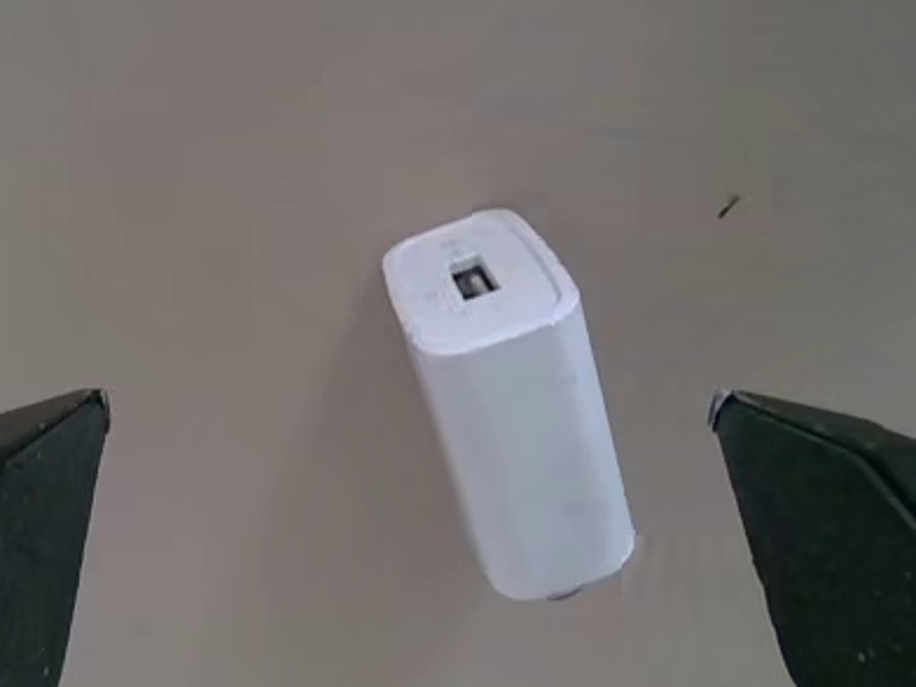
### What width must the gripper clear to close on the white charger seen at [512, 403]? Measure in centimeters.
Around 2.2 cm.

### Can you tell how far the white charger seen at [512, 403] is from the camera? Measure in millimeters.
Around 120 mm.

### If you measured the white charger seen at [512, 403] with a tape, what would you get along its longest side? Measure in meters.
Around 0.058 m.

